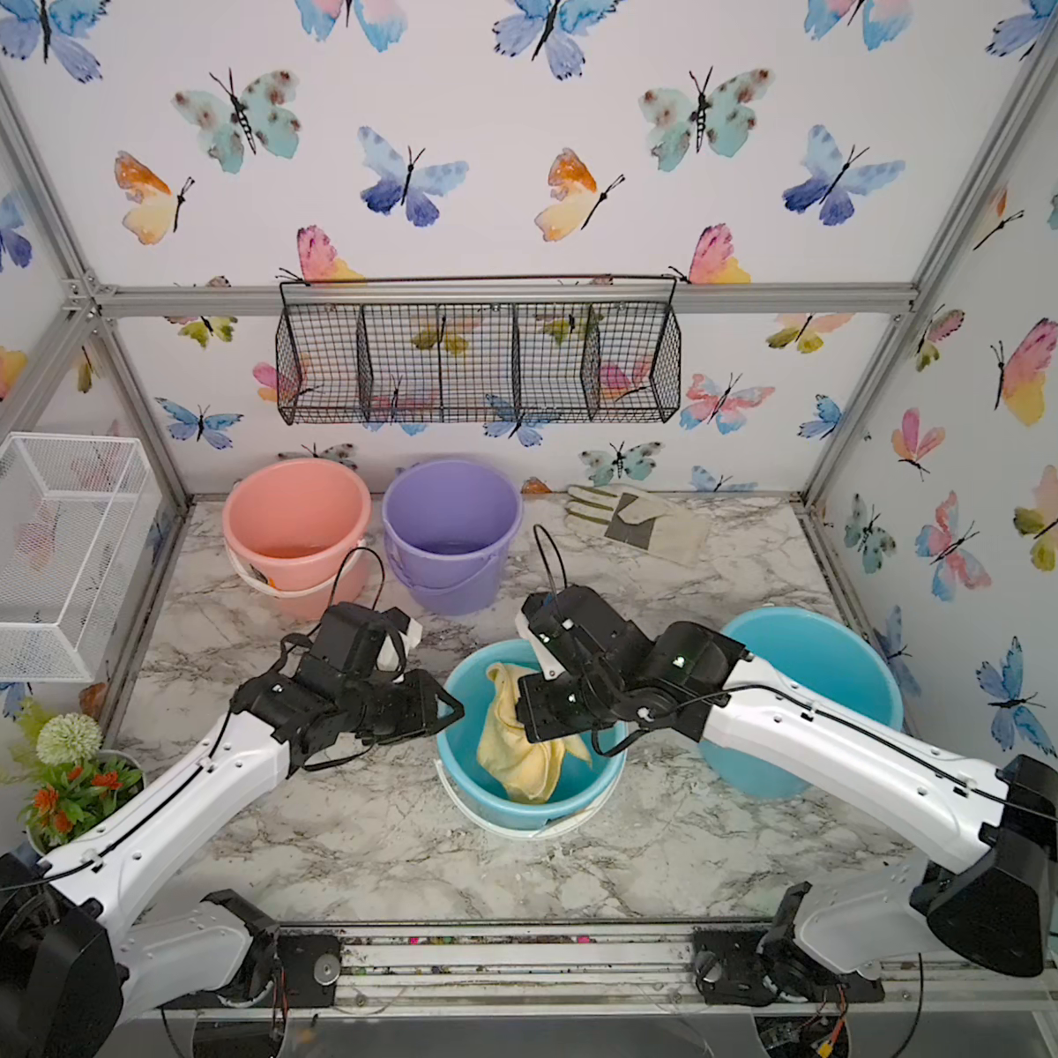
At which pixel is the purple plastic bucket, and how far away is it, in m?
(450, 551), 0.916 m
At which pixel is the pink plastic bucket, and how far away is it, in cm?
(301, 526), 95.8 cm
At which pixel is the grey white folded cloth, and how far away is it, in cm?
(640, 516), 119.7 cm
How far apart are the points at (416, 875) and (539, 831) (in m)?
0.180
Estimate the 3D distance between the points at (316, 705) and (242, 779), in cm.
8.7
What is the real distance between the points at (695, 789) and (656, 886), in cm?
14.1
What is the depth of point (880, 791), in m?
0.445
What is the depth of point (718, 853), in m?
0.841
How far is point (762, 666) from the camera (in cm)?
50.7
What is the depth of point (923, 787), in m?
0.434
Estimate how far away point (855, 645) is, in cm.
81.9
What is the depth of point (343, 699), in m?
0.646
